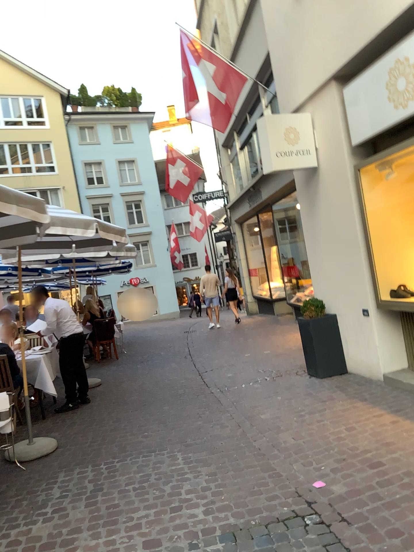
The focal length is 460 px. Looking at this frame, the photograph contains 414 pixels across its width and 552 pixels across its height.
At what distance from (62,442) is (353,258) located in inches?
134

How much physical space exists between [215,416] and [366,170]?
287 cm

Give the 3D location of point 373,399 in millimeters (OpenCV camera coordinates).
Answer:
(1546, 1193, 4270)

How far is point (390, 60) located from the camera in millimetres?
3805

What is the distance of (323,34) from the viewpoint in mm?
4758

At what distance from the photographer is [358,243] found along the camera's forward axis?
4.61 metres

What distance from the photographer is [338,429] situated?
146 inches

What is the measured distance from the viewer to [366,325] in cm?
470

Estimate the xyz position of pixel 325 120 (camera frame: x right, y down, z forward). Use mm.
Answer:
(1294, -1615, 4992)

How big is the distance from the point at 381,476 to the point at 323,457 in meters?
0.49

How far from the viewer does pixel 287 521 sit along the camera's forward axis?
2555 mm

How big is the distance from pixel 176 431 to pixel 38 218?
2587 millimetres

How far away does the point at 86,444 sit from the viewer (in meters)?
4.28

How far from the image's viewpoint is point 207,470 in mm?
3352

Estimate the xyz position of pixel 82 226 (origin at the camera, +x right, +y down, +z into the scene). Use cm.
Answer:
(-102, -36, 379)

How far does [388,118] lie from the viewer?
3.89 m

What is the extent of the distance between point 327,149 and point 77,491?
4034 mm

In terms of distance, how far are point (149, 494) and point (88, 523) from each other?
442 millimetres
